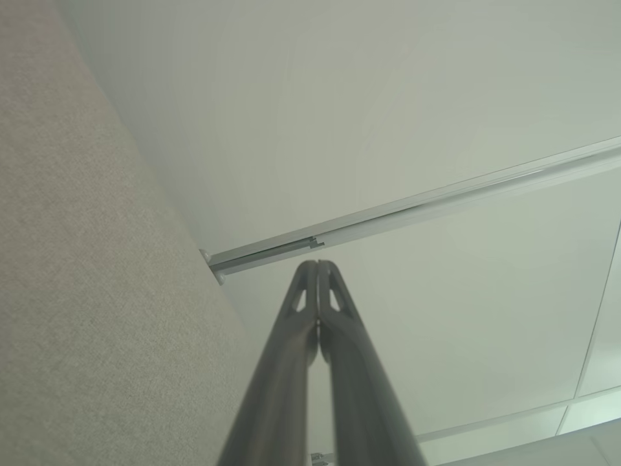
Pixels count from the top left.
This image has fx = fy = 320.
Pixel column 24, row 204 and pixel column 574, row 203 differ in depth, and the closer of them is pixel column 24, row 204.
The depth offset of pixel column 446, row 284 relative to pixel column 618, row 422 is -32.3cm.
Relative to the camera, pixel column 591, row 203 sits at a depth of 70.9cm.
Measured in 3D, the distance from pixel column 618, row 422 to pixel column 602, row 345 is 51.7cm.
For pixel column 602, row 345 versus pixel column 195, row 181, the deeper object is pixel column 602, row 345.
